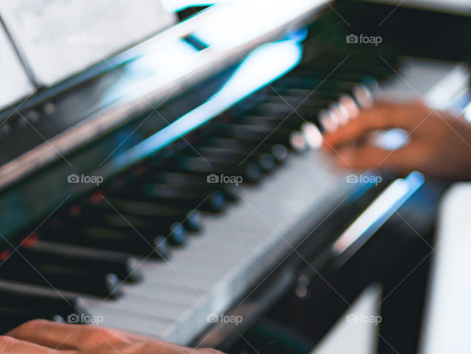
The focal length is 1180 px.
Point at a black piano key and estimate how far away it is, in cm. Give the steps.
Position in the image: (132, 223)
Edge pixels: (66, 220), (185, 233)
Apparent span = sqrt((185 - 66)^2 + (233 - 220)^2) = 120 px
Physical span: about 8.2 cm
Distance from the camera = focal length * physical span / apparent span = 1180 * 8.2 / 120 = 80.6 cm
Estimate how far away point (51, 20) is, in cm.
79.7
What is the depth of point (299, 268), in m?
0.821
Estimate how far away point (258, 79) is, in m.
1.029
